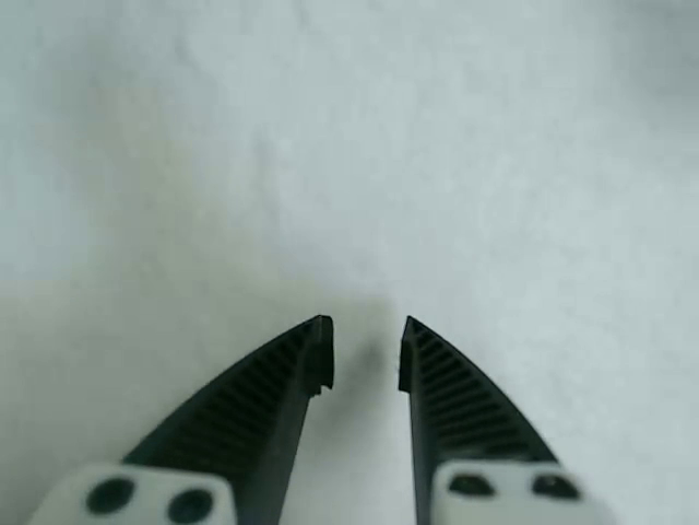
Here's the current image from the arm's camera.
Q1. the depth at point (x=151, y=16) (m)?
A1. approximately 0.143m

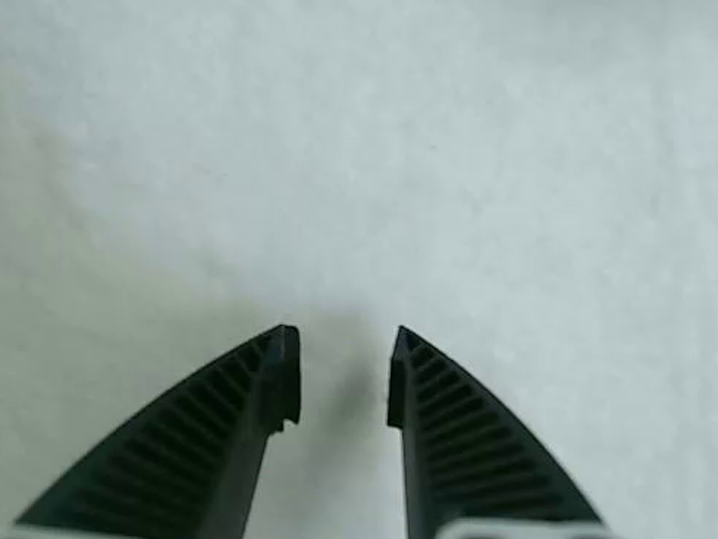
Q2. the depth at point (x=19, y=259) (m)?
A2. approximately 0.135m

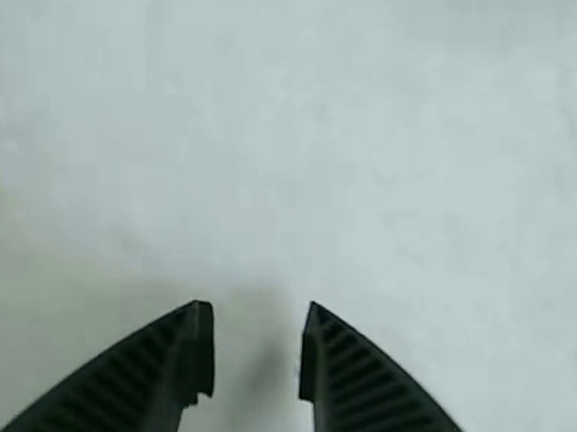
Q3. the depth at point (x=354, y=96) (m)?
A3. approximately 0.137m

